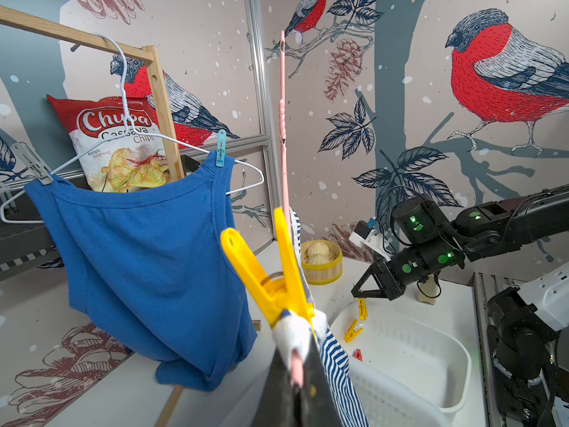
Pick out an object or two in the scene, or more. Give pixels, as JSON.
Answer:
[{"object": "pink hanger", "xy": [282, 111]}, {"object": "white hanger", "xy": [123, 81]}]

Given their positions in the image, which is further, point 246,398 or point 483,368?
point 483,368

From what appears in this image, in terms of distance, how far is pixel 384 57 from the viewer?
67.0cm

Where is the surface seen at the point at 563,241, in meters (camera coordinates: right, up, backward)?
(0.712, -0.067, -0.595)

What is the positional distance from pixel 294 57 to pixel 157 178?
1.991 feet

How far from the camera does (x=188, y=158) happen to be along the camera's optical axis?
638mm

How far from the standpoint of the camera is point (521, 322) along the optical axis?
39.3 cm

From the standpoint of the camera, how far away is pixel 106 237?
37.3 centimetres

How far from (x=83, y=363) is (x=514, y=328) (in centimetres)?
87.4

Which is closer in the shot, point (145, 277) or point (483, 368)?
point (145, 277)

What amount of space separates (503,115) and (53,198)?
36.39 inches

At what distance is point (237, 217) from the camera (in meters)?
0.95

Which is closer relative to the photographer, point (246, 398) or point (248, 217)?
point (246, 398)

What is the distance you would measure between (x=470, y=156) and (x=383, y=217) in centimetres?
29.8

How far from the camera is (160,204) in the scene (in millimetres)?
388

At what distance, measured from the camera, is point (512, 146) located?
58.9 centimetres

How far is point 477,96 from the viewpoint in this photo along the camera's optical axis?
1.942 feet

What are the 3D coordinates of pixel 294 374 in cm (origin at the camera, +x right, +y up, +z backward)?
(0.3, -4.5, -7.2)
